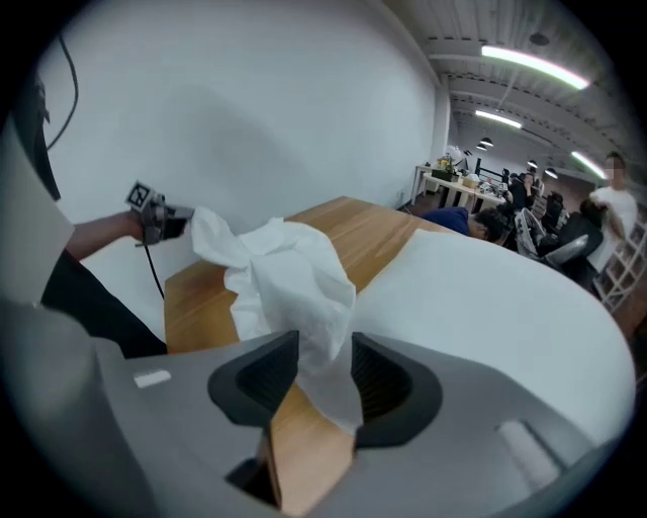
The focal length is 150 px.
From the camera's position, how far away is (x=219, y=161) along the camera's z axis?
551 mm

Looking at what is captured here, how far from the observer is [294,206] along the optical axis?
0.985 m

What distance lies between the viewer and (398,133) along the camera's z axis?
1474 millimetres

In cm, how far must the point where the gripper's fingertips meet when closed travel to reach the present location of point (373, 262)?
29.1

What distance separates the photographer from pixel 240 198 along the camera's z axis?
2.316 ft

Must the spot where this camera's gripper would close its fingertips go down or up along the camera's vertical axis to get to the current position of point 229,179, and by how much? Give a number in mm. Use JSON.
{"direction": "up", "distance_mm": 439}

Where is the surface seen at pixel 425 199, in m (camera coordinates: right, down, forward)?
(2.272, -1.329, 2.959)

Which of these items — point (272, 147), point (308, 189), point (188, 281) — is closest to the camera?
point (188, 281)

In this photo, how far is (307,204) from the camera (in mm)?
1057

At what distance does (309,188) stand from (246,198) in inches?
17.83

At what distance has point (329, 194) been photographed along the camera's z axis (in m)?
1.164

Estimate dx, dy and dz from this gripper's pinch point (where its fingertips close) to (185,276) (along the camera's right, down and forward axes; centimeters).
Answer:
(-41.8, 0.3, 26.0)

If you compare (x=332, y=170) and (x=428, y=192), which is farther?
(x=428, y=192)

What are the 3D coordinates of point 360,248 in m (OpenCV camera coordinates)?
(0.098, -0.028, 0.411)

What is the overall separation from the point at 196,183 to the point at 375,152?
61.31 inches

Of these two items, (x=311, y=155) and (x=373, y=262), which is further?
(x=311, y=155)

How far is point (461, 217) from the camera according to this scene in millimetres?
827

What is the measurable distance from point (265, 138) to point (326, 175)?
51.8 centimetres

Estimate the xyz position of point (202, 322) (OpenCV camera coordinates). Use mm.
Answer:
(-253, 132, 251)

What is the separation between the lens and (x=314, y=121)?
78.0cm

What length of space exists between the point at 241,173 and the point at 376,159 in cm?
136.7

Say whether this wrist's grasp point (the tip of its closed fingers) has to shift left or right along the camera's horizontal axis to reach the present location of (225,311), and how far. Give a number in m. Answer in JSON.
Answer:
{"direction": "left", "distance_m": 0.197}

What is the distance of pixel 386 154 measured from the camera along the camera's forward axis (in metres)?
1.482

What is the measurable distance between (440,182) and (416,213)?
1.174 m

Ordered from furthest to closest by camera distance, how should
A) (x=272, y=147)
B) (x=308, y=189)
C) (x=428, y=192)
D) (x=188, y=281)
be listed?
(x=428, y=192), (x=308, y=189), (x=272, y=147), (x=188, y=281)

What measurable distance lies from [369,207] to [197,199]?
788 mm

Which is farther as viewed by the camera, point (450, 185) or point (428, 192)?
point (428, 192)
